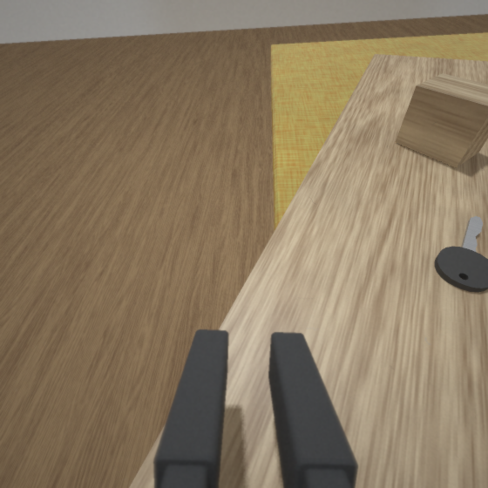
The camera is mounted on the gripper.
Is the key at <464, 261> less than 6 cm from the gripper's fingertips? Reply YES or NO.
NO
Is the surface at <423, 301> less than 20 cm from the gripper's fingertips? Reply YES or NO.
YES
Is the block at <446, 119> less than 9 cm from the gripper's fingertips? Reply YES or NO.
NO
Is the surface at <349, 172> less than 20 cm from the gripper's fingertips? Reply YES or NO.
YES
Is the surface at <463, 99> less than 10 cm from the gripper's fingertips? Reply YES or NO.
NO
